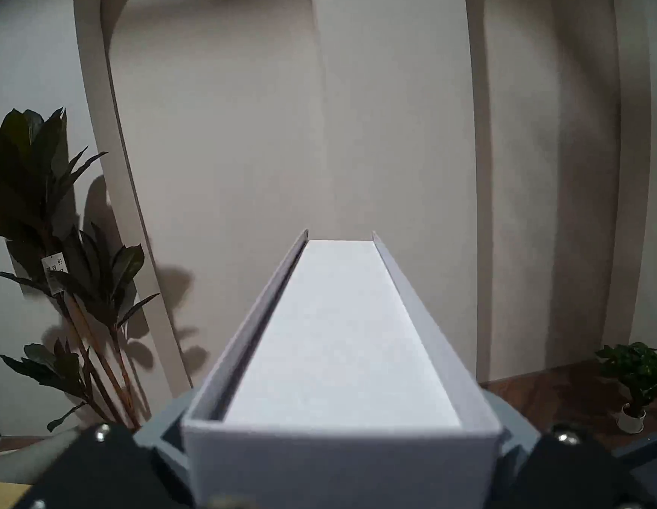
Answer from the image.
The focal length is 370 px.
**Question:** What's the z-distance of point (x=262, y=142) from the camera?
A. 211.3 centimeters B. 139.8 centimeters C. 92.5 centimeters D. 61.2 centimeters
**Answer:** B

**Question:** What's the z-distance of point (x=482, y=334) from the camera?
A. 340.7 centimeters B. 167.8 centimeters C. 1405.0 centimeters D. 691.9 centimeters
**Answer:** B

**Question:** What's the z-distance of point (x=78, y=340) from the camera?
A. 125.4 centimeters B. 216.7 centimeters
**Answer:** A

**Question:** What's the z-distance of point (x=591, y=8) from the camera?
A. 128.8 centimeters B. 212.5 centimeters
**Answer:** A

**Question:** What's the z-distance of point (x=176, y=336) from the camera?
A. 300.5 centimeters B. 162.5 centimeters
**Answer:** B

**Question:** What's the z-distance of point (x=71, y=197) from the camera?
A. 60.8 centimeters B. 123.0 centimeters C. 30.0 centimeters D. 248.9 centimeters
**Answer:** B

